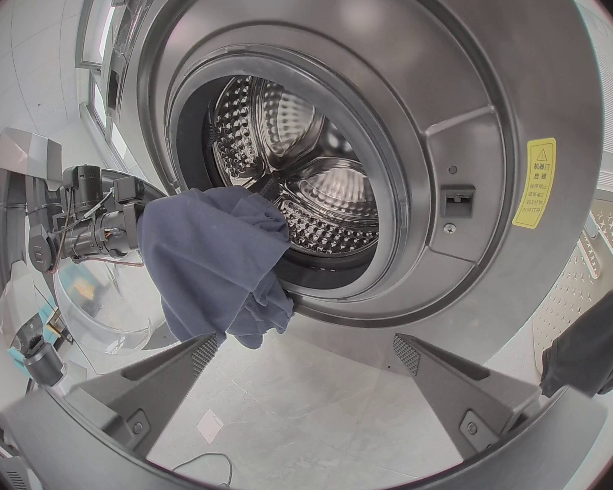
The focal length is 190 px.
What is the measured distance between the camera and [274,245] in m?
0.19

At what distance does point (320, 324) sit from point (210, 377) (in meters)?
0.52

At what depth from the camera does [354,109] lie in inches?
3.66

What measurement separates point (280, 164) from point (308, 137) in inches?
5.63

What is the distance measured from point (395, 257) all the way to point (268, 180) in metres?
0.45

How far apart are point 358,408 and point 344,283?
0.37m

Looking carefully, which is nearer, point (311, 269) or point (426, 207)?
point (426, 207)

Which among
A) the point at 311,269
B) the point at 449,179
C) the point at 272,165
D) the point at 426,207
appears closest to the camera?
the point at 449,179

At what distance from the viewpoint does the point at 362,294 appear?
218mm

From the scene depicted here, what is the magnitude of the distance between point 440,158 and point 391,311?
187 mm

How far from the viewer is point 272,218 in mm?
201

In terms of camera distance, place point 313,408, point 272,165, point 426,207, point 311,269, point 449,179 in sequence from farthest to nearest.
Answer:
point 272,165, point 313,408, point 311,269, point 426,207, point 449,179

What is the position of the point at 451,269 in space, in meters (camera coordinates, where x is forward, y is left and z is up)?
(0.132, -0.119, -0.020)

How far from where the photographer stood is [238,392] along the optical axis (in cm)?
47.9

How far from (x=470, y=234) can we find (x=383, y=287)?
4.24 inches

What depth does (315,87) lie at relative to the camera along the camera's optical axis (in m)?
0.09

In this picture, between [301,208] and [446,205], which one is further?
[301,208]

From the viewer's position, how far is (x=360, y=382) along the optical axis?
0.41 meters

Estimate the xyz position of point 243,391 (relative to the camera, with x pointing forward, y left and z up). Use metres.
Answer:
(0.476, 0.191, -0.455)

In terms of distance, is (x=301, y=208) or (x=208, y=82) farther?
(x=301, y=208)

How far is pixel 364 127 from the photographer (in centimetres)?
9.7

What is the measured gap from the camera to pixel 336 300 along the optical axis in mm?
257

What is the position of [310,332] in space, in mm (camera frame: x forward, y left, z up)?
(438, -11, -212)
